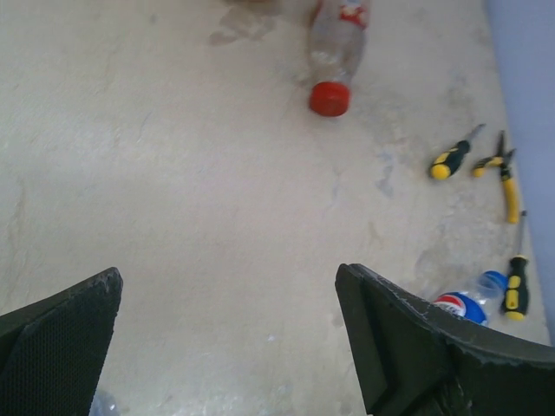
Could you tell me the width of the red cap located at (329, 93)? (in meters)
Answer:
approx. 0.038 m
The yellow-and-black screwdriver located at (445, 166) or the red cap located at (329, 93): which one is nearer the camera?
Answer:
the red cap
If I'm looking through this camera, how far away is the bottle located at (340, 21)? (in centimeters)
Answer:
approx. 37.9 cm
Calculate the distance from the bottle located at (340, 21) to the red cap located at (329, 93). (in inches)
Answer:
approx. 3.1 in
